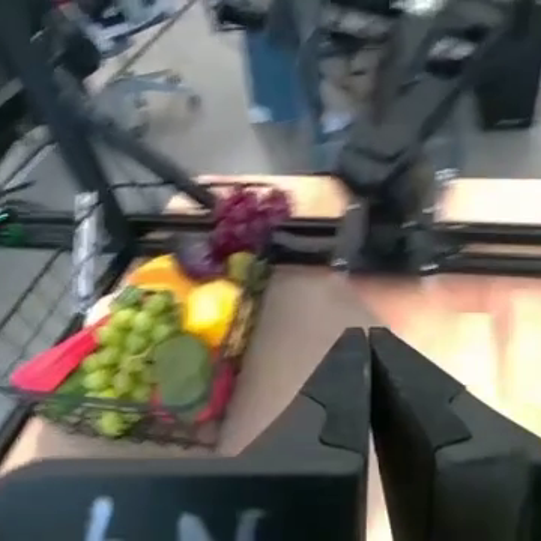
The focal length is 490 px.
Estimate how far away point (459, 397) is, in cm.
7.1
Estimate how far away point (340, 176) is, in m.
0.517
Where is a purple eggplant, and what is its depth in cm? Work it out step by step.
Position in the image: (203, 268)
Endpoints: (181, 268), (211, 249)
Size in the image = sqrt((211 - 181)^2 + (268 - 249)^2) = 36 px
Real size: about 3.7 cm
Distance = focal length * real size / size in the image = 490 * 3.7 / 36 = 50.4 cm
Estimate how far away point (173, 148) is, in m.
2.520
